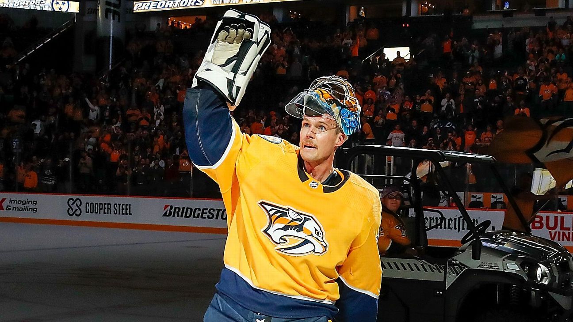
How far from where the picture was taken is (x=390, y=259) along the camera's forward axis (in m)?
5.69

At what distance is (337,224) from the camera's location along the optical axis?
96.3 inches

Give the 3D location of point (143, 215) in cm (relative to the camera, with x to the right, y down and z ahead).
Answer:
(-306, 118, 1661)

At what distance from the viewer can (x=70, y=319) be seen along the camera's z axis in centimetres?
686

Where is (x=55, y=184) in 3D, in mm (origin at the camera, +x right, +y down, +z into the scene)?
(-5220, 538, 17469)

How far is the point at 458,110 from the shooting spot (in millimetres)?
17266

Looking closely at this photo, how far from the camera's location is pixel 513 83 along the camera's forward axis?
675 inches

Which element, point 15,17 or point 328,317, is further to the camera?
point 15,17

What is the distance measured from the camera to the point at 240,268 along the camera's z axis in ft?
8.19

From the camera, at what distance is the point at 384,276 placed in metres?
5.68

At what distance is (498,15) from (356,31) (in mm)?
4746

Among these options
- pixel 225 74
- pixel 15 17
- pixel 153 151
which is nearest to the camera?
pixel 225 74

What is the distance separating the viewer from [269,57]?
22.2 meters

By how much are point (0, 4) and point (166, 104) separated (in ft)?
45.4

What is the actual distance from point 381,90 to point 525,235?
12.8 meters

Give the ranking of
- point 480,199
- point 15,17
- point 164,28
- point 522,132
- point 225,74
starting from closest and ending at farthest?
point 225,74 < point 522,132 < point 480,199 < point 164,28 < point 15,17

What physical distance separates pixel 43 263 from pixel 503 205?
7.47 m

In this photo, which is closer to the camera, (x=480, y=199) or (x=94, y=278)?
(x=94, y=278)

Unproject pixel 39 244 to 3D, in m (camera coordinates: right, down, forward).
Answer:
(-4.20, 1.41, 13.17)

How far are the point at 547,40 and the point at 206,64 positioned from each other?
17559 millimetres

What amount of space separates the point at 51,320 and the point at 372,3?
25.5 m

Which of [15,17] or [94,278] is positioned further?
[15,17]

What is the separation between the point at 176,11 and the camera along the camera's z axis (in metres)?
33.8
